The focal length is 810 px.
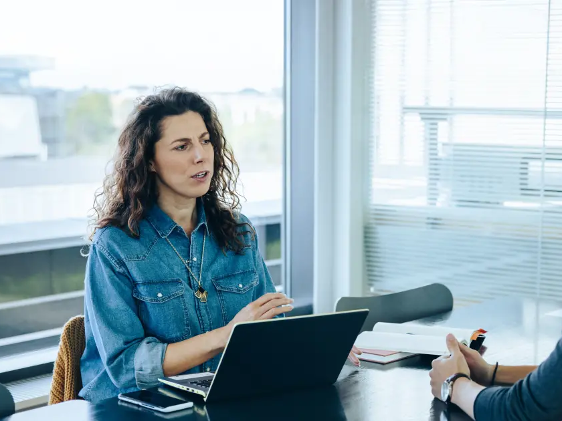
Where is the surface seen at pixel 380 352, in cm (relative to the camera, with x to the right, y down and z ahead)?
(27, 39, 219)

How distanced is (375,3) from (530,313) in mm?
2185

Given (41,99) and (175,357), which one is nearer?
(175,357)

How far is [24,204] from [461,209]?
2091mm

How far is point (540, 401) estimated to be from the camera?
59.0 inches

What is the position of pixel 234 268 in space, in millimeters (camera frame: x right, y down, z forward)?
(-133, 166, 2343)

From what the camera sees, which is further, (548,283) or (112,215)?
(548,283)

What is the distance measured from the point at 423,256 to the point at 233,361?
270 cm

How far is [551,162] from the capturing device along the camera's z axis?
380cm

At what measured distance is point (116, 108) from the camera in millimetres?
3637

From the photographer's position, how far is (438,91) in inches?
162

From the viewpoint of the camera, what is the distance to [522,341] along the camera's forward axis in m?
2.38

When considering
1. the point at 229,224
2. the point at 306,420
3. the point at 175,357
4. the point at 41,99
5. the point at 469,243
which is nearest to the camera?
the point at 306,420

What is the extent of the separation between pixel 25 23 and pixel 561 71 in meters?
2.37

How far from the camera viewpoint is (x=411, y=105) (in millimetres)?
4203

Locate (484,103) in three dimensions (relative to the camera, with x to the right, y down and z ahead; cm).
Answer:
(101, -53, 398)

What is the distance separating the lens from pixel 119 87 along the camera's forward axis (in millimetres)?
3631

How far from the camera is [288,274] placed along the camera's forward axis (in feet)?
14.7

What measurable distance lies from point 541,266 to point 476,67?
103 centimetres

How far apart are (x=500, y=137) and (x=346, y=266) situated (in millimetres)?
1079

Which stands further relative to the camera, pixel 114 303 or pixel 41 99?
pixel 41 99

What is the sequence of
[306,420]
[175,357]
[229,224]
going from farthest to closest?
[229,224] → [175,357] → [306,420]

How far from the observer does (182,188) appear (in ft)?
7.42
